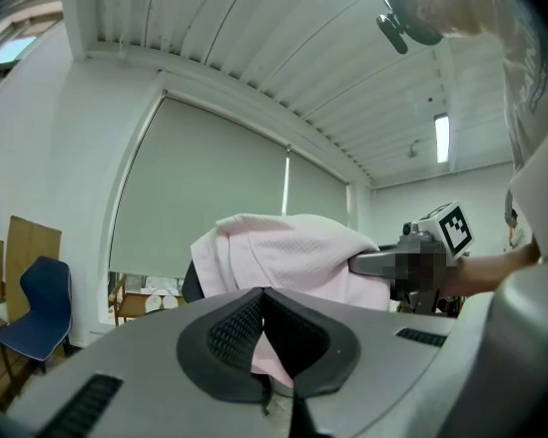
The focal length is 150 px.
Behind the spot at column 233, row 146, at a greater camera distance, sits the spot at column 325, row 141, by 0.70 metres.
Of the spot at column 195, row 292 and the garment @ column 285, row 256, the one in front from the camera's view is the garment @ column 285, row 256.
The distance from the camera to the spot at column 348, row 113 is 1.71 metres.
